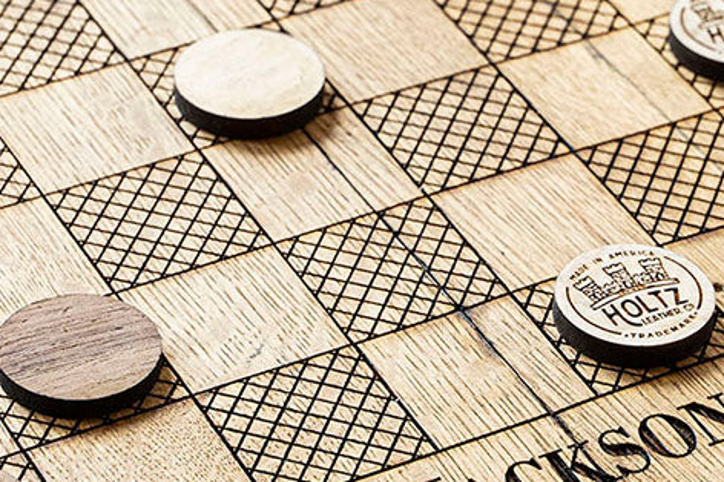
[request] What depth does the camera see the checker with engraved logo at 634,304 at? Round it.
[reply] 26 in.
[request] Across, is the checker with engraved logo at 634,304 bigger than 3.1 in?
[reply] No.
